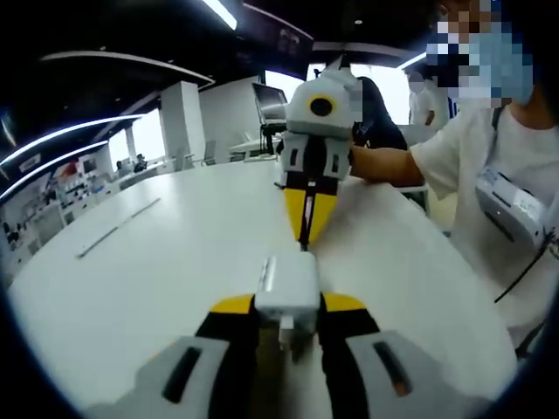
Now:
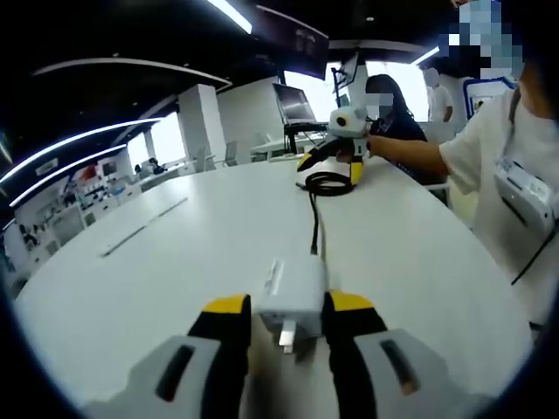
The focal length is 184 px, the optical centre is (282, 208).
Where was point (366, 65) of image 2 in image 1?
[350, 68]
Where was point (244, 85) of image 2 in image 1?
[226, 84]
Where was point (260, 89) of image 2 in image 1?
[241, 88]
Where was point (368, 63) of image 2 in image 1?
[352, 66]
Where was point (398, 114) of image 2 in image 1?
[378, 117]
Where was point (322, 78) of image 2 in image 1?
[304, 78]
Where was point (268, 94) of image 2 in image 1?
[248, 94]
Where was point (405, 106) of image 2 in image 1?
[385, 108]
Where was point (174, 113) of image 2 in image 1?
[155, 110]
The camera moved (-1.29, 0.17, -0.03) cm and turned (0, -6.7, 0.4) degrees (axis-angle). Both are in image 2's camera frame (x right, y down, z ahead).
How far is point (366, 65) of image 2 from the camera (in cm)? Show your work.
In image 1: (350, 68)
Lens distortion: too large to triangulate
Depth by eye ≈ 319.6 cm
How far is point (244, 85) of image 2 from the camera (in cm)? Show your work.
In image 1: (226, 84)
Lens distortion: too large to triangulate
Depth by eye ≈ 424.2 cm
